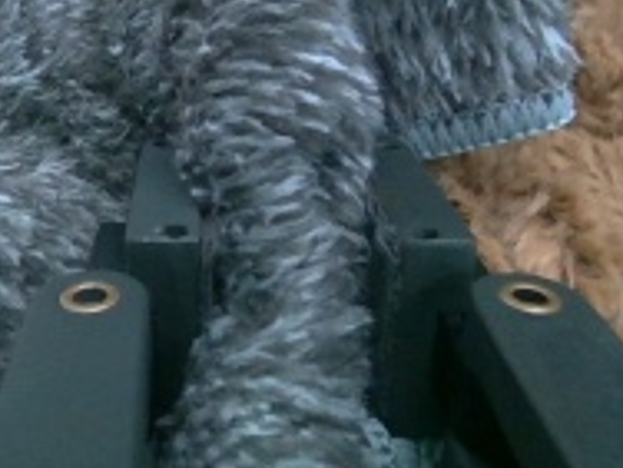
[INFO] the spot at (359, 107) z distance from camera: 0.092 meters
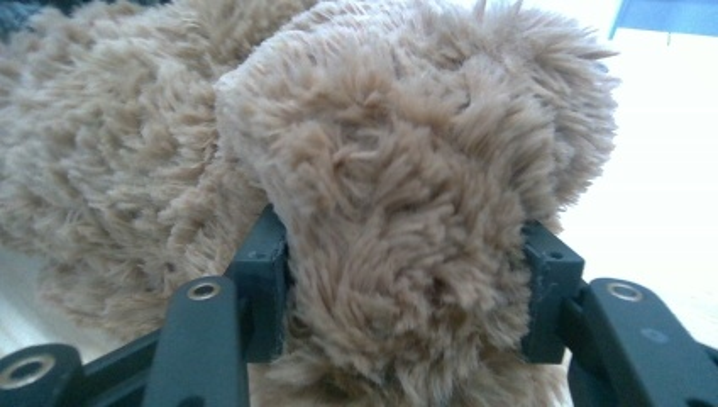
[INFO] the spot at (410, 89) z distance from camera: 0.078 meters
